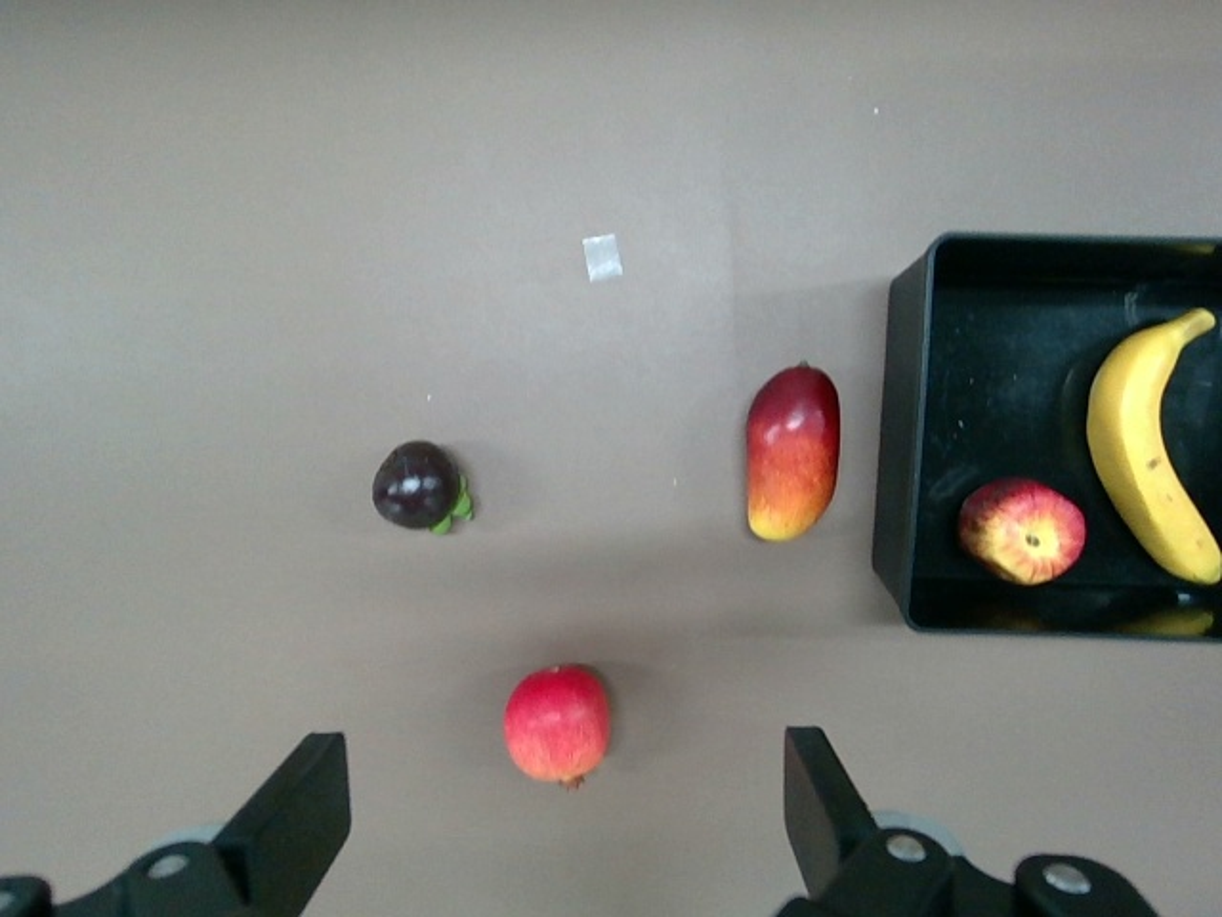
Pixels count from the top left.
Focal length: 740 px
Estimate depth: the red-yellow mango-like fruit near <795, 409>. (in cm) Use a full sentence.
The depth at the red-yellow mango-like fruit near <795, 409> is 48.4 cm.
How far is the box from where the picture was taken? (in cm) Use a full sentence.
The z-distance from the camera to the box is 52.5 cm.
Does the red-yellow mango-like fruit near <795, 409> measure wider than 4 cm across?
Yes
Width of the dark purple fruit near <417, 482> please. (in cm) Use a full sentence.
The width of the dark purple fruit near <417, 482> is 6.2 cm.
Estimate the actual length of the red-yellow mango-like fruit near <795, 409>. (in cm) Use a full sentence.
The maximum extent of the red-yellow mango-like fruit near <795, 409> is roughly 11.5 cm.
